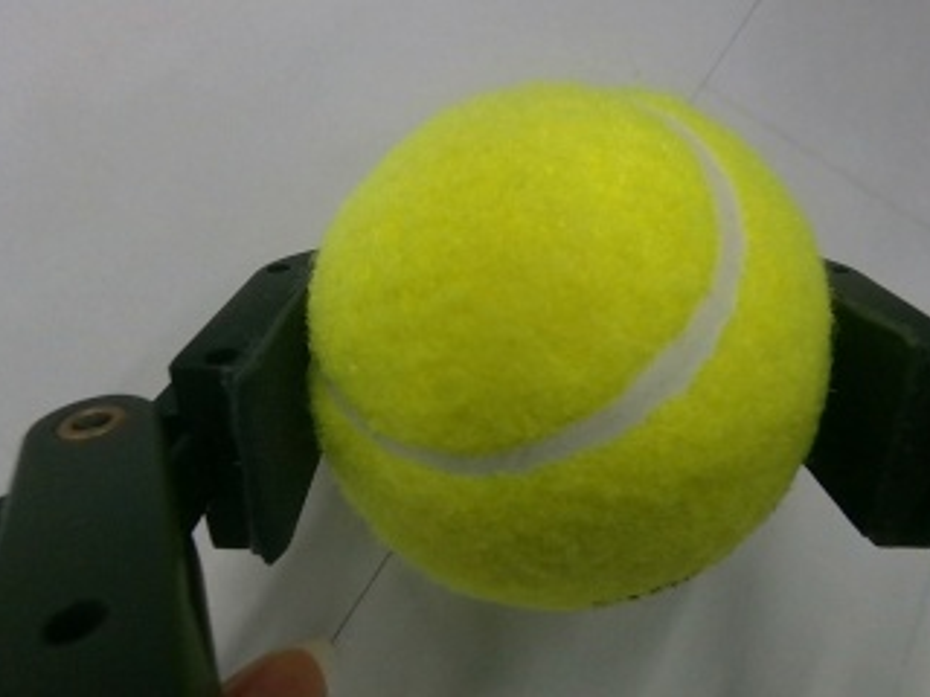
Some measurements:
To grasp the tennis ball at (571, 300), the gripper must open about 0.062 metres.
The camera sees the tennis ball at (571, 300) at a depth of 0.063 metres.
